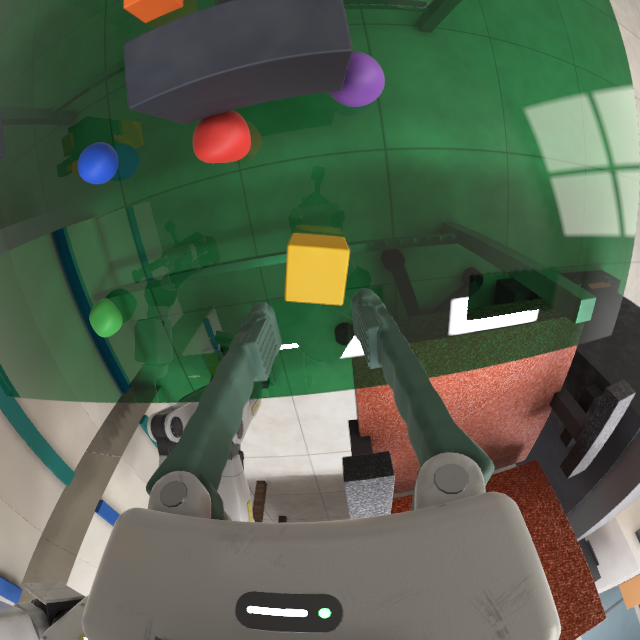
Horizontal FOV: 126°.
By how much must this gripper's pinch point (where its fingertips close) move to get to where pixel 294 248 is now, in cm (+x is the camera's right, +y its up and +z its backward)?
(-1.9, 6.3, -7.1)

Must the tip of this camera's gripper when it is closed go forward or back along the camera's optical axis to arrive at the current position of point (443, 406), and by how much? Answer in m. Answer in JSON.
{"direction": "back", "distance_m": 0.090}

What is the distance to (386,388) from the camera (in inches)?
22.82

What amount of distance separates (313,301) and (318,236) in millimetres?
69

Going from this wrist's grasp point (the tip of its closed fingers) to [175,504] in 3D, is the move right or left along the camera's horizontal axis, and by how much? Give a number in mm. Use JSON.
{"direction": "left", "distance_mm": 37}

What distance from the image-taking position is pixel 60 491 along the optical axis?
555mm

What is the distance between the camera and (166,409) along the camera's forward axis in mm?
846

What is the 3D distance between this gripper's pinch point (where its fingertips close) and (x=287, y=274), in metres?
0.10

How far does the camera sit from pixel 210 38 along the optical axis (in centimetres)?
10.3

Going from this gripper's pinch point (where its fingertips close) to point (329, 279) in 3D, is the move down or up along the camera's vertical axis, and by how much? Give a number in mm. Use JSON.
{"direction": "up", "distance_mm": 37}

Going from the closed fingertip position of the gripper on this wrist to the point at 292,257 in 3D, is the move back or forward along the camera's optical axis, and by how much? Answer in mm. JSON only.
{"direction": "forward", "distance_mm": 75}

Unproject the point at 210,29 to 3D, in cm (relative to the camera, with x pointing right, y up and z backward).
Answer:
(-6.4, 16.9, -10.0)

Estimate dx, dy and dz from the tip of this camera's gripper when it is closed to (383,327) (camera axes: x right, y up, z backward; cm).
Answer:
(3.3, -0.3, 4.0)

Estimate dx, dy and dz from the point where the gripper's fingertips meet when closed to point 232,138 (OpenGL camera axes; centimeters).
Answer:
(-7.1, 15.4, -2.9)

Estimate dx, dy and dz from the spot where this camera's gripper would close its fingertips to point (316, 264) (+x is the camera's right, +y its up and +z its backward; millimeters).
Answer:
(0, 50, -78)

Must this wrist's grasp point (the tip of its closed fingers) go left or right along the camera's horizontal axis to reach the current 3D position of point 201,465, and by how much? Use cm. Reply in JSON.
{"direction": "left", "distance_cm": 3.6}

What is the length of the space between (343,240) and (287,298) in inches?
3.14

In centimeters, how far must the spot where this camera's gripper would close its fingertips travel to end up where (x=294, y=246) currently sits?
9.7

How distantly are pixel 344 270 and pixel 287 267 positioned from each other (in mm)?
51

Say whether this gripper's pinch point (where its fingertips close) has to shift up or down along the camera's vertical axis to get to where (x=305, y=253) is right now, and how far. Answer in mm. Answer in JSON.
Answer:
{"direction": "up", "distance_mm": 59}
